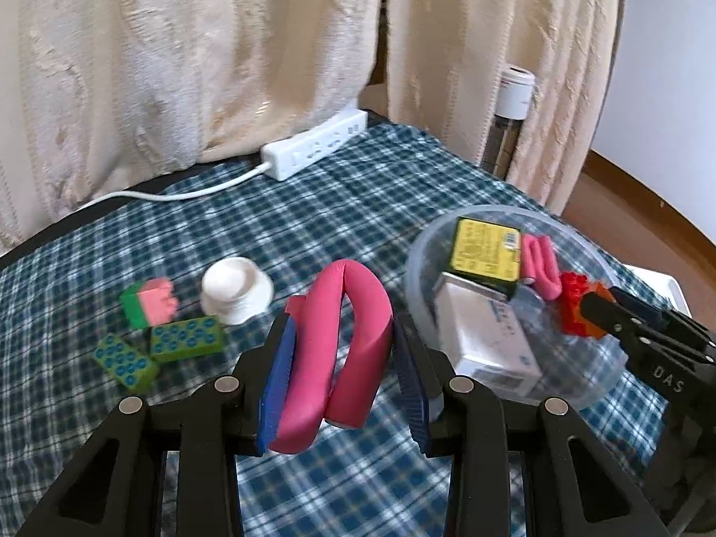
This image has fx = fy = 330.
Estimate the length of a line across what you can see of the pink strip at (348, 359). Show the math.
Actual size ~ 3.0 cm
Endpoints: (294, 354), (385, 364)
Apparent size = sqrt((385 - 294)**2 + (364 - 354)**2) = 92 px
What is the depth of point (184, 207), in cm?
37.4
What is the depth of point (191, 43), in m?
0.291
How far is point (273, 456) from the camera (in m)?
0.176
